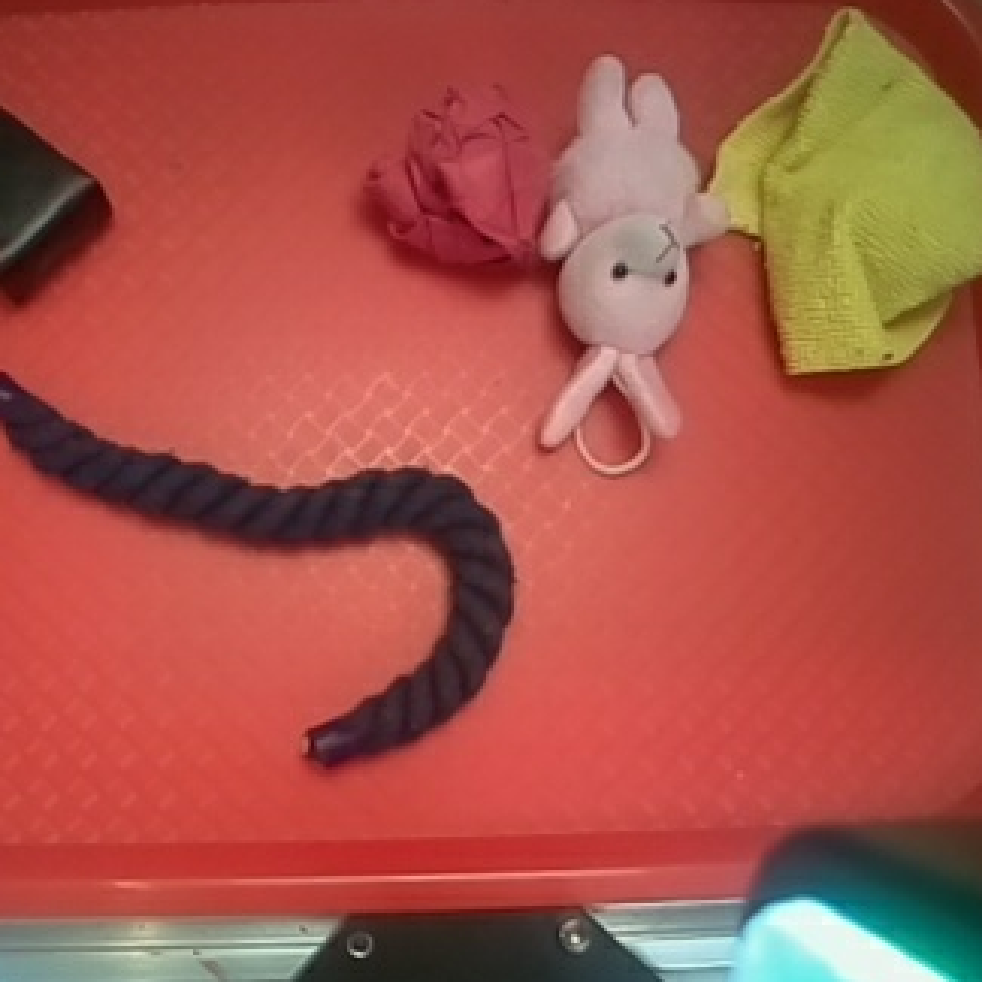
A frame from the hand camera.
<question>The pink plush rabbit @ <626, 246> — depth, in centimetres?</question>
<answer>Roughly 27.3 cm.</answer>
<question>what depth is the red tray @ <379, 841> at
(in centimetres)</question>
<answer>I'd say 28.6 cm.</answer>
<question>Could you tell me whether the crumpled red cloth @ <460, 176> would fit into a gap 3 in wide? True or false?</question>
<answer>true</answer>
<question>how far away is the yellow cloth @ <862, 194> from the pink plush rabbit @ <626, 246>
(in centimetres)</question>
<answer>I'd say 7.2 cm.</answer>
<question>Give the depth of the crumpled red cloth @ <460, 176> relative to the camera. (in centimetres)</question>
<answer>Somewhere near 27.0 cm.</answer>
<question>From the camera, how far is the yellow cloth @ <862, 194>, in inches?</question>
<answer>Depth: 10.9 in.</answer>
